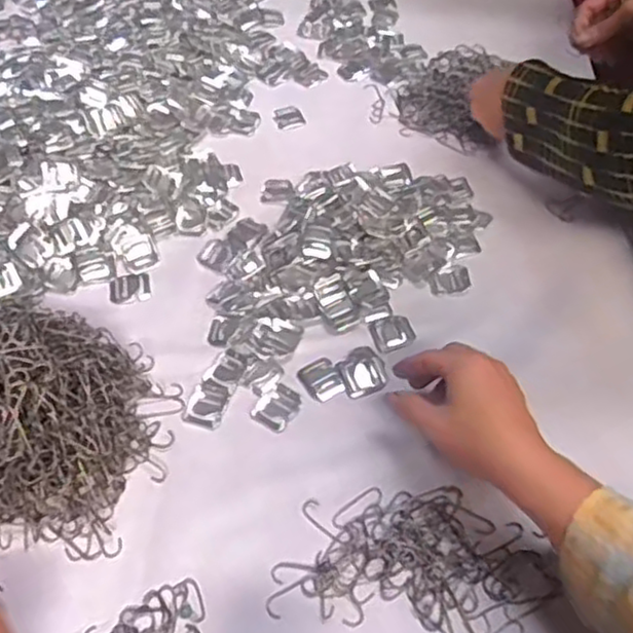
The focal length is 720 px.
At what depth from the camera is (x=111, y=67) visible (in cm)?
77.2

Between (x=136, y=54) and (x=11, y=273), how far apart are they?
30.0cm

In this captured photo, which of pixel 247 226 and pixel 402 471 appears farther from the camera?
pixel 247 226

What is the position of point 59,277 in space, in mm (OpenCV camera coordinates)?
(-228, -34, 648)

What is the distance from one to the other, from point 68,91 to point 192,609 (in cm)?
52.2

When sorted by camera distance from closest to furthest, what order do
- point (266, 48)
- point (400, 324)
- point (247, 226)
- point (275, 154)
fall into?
point (400, 324) < point (247, 226) < point (275, 154) < point (266, 48)

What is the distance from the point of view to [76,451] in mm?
505

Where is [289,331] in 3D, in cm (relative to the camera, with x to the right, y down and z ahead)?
(-2.3, 1.2, 61.2)

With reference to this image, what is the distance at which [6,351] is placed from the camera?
1.625 ft

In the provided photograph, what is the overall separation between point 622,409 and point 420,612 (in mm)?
220

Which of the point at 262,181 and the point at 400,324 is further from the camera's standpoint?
the point at 262,181

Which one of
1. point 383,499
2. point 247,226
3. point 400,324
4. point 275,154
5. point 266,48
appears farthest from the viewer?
point 266,48

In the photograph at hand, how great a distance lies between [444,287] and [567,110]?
0.181m

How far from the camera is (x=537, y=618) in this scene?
1.571 feet

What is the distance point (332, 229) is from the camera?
25.98 inches

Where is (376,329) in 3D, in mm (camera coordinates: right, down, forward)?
(51, 11, 618)

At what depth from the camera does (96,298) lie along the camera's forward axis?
64.3 centimetres

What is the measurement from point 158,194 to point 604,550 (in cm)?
49.4

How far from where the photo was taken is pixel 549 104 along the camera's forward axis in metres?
0.579

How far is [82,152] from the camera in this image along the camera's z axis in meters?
0.704

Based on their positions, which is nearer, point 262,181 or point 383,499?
point 383,499

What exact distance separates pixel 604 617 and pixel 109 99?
640mm

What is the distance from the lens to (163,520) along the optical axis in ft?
1.714
